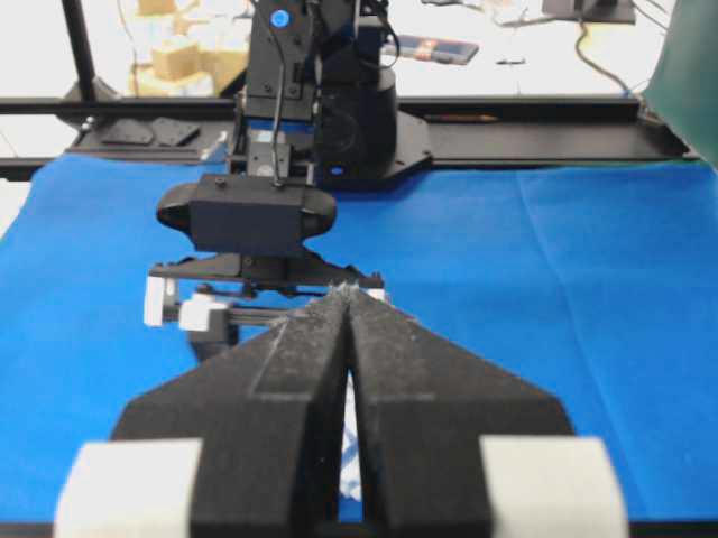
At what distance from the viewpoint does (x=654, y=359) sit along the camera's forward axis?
21.53 inches

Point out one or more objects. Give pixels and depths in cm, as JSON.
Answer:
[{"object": "black frame rail", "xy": [505, 111], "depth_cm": 91.3}]

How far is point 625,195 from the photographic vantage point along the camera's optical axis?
0.739 meters

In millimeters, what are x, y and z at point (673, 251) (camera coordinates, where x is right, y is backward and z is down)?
(289, -658, -26)

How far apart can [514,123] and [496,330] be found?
15.71 inches

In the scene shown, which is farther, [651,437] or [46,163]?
[46,163]

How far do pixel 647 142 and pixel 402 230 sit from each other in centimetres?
34.3

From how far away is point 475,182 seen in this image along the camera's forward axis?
771 mm

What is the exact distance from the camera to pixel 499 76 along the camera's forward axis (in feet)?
3.504

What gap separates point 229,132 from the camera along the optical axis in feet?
2.907

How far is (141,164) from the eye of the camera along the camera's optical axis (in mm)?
827

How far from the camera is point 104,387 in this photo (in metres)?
0.541

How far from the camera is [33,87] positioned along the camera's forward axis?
3.564 ft

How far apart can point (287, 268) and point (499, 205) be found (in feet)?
1.121

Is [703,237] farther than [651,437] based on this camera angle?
Yes

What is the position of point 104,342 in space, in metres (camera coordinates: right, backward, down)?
(-0.199, -0.582, 0.050)

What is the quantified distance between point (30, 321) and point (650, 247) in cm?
54.6
